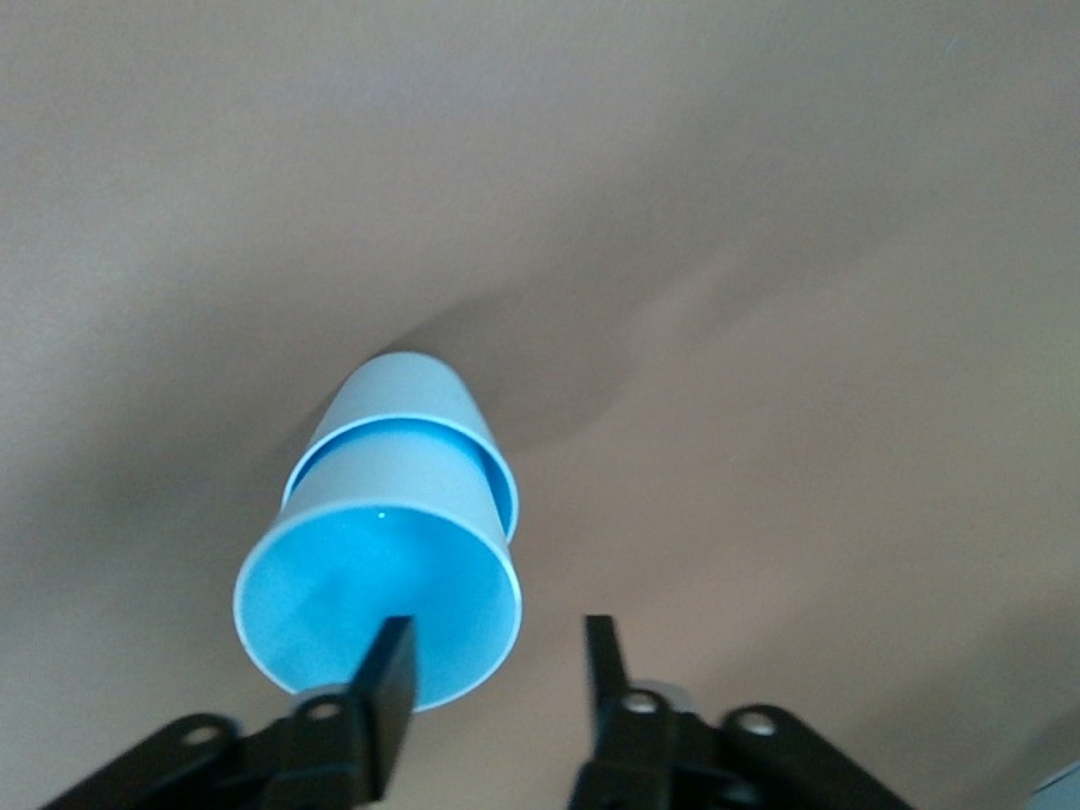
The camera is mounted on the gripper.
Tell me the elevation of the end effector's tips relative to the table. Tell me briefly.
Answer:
To bring its tips level with the table, the hand must descend 0.144 m.
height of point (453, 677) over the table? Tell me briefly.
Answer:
Relative to the table, the height of point (453, 677) is 0.133 m.
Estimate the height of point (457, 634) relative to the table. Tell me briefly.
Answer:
Relative to the table, the height of point (457, 634) is 0.122 m.
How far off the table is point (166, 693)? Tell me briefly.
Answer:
Point (166, 693) is 0.000 m above the table.
